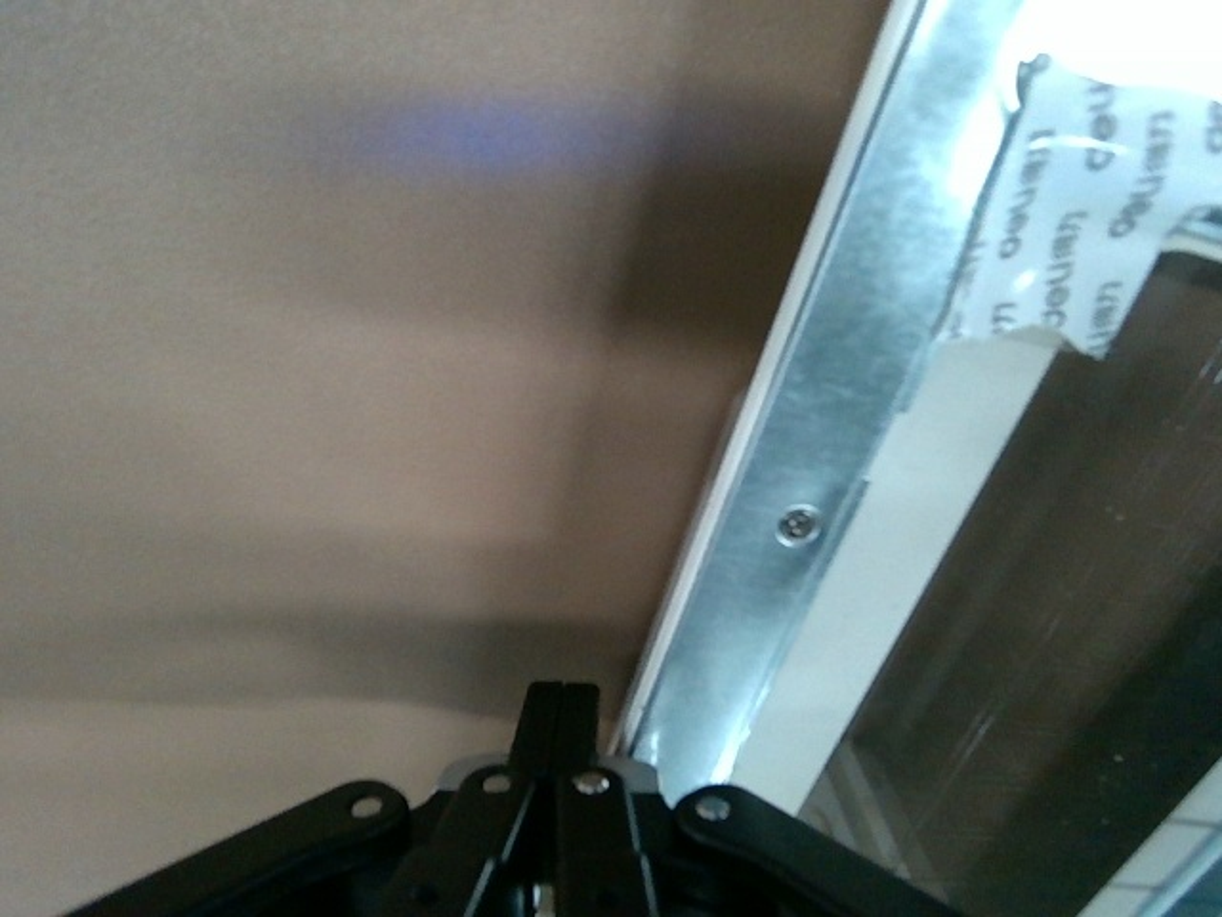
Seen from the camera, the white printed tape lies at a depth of 0.096 m.
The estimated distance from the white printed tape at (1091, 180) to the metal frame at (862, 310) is 0.034 m.
